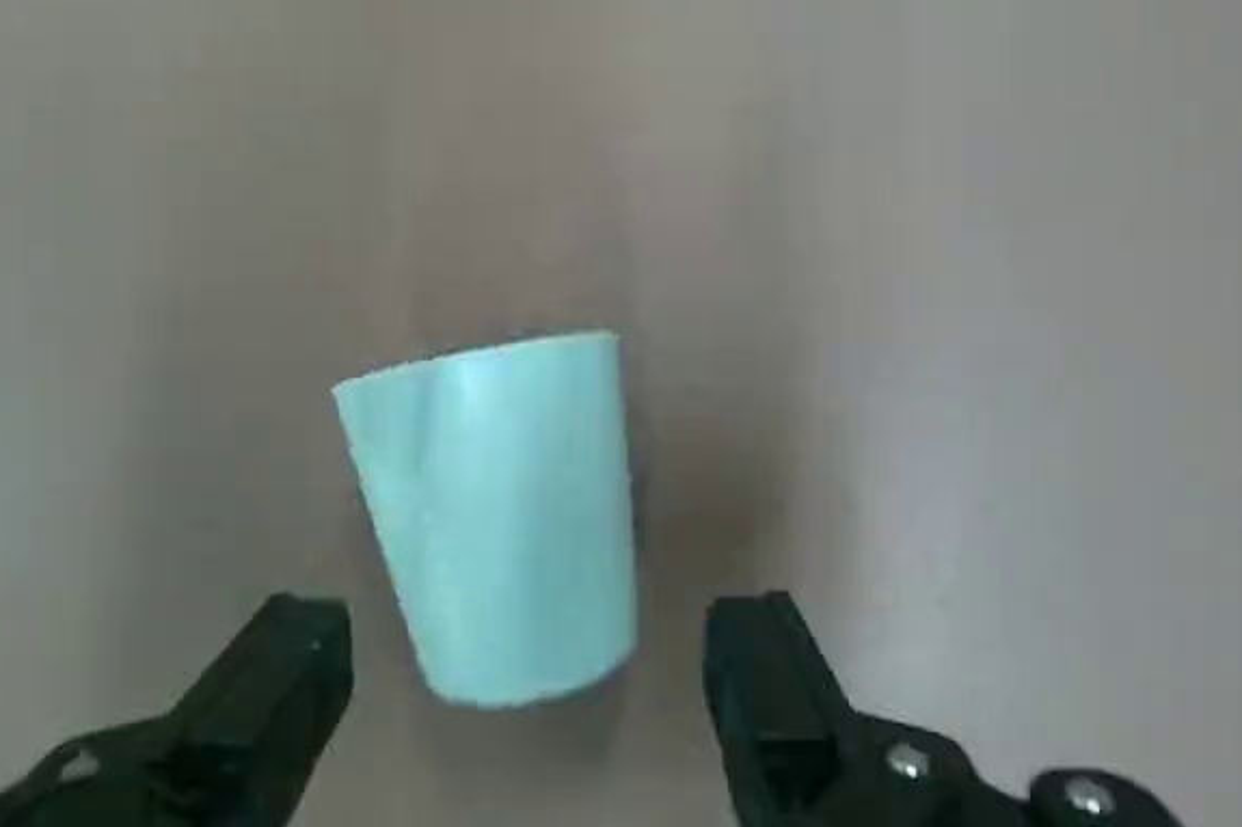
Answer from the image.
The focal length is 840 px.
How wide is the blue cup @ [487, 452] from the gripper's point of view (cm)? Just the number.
6.3
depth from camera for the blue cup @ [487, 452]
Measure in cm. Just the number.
19.4
